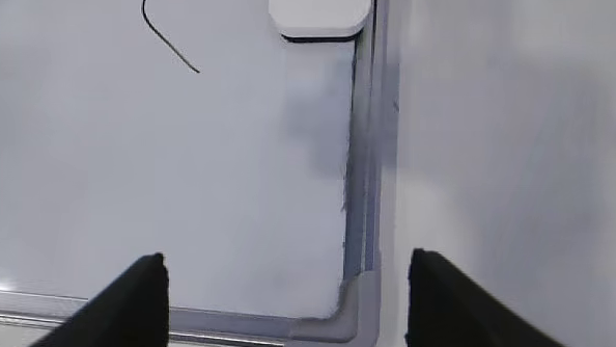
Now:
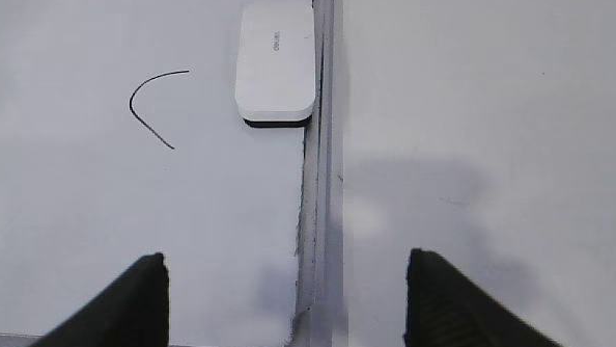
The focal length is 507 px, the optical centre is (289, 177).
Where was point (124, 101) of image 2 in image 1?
[136, 4]
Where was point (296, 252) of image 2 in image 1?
[343, 208]
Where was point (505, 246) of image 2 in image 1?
[587, 196]
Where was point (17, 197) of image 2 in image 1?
[30, 134]
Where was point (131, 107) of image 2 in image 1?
[143, 12]
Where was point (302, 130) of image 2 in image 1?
[351, 46]
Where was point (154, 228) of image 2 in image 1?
[183, 173]
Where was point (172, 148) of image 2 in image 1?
[196, 71]
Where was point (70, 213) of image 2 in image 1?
[90, 154]
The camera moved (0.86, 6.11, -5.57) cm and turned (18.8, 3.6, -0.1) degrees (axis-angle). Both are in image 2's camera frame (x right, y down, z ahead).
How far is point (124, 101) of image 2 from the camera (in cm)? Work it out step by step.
In image 1: (136, 4)
Lens distortion: small
Without the rotation = (136, 4) rotated by (-18.8, -3.6, 0.1) degrees = (110, 175)
Disparity in y = 175 - 101 = 74 px
Pixels from centre = 175 - 177 = -2 px
Depth = (focal length · move down - pixels from centre · move ahead) / disparity = (507 · 6.11 - (-2) · (-5.57)) / 74 = (3097.77 - 11.14) / 74 = 3086.63 / 74 = 41.7 cm
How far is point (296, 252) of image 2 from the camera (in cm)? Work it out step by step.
In image 1: (343, 208)
Lens distortion: small
Without the rotation = (343, 208) rotated by (-18.8, -3.6, 0.1) degrees = (313, 384)
Disparity in y = 384 - 252 = 132 px
Pixels from centre = 384 - 177 = 207 px
Depth = (focal length · move down - pixels from centre · move ahead) / disparity = (507 · 6.11 - 207 · (-5.57)) / 132 = (3097.77 - (-1152.99)) / 132 = 4250.76 / 132 = 32.2 cm
